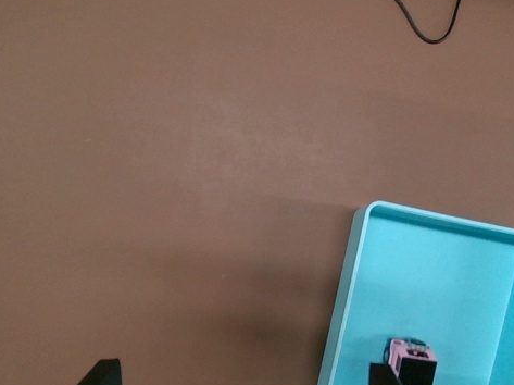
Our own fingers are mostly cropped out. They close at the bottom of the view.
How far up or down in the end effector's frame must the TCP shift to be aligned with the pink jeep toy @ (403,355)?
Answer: down: 13.6 cm
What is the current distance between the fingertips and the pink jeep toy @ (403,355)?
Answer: roughly 37.9 cm
